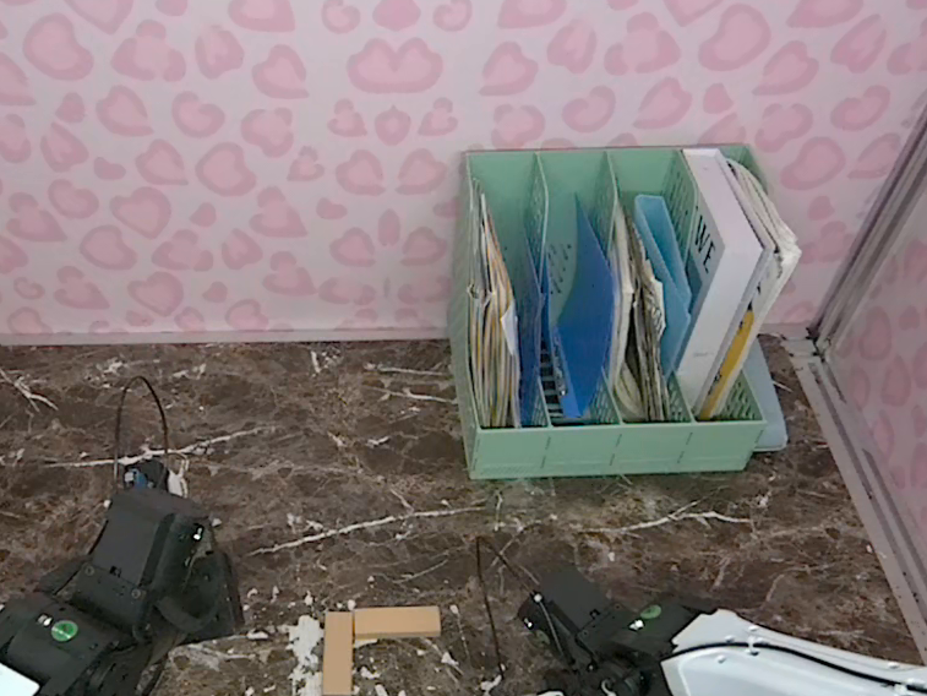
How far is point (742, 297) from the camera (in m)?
0.985
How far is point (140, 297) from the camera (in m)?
1.230
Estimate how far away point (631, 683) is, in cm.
64.1
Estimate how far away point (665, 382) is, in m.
1.046
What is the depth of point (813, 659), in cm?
55.0
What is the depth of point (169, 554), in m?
0.611
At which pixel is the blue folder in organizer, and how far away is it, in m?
(587, 392), 1.112 m
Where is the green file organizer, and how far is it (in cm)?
(605, 308), 98.7 cm
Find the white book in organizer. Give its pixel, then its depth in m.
(714, 355), 1.060 m
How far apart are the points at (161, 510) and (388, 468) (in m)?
0.522
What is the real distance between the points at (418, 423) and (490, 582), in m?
0.236
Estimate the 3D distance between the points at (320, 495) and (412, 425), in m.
0.154
